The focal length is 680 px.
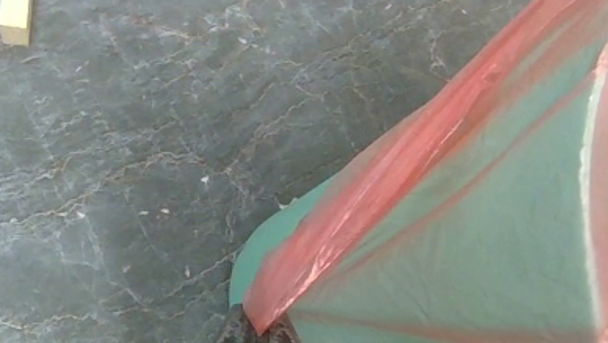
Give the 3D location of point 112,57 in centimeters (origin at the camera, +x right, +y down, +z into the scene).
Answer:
(-9.7, -5.7, 34.1)

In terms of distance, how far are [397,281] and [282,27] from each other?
0.285 metres

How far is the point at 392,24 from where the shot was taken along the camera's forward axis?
402mm

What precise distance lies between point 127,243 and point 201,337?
59 mm

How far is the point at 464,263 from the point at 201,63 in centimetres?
27.7

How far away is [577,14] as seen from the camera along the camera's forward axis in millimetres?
110

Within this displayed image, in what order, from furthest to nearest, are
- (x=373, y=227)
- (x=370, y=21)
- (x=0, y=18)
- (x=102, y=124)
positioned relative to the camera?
1. (x=370, y=21)
2. (x=102, y=124)
3. (x=0, y=18)
4. (x=373, y=227)

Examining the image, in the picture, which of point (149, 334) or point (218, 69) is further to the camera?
point (218, 69)

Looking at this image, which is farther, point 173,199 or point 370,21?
point 370,21

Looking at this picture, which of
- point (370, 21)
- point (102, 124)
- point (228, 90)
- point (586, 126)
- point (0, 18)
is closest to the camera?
point (586, 126)

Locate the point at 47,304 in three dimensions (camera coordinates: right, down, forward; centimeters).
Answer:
(-12.0, 6.2, 30.5)

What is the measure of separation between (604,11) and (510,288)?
45mm

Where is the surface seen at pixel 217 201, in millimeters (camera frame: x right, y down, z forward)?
(-45, 16, 344)

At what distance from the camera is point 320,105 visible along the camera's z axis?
376 millimetres

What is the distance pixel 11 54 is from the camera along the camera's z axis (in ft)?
1.061

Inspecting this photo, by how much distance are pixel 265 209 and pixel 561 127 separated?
0.263 metres

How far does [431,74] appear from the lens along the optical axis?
40.5 cm

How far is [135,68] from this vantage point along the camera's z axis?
34.4cm

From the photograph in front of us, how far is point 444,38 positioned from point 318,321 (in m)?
0.317

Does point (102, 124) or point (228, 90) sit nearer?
point (102, 124)

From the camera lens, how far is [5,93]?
319 millimetres

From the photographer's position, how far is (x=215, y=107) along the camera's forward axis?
35.4 centimetres

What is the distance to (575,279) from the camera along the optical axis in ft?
0.279
